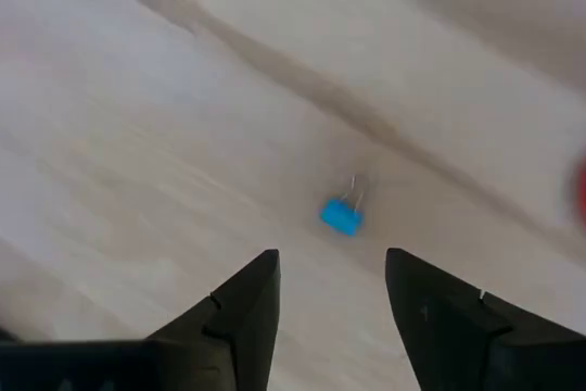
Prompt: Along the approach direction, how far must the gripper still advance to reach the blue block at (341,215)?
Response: 3.2 cm

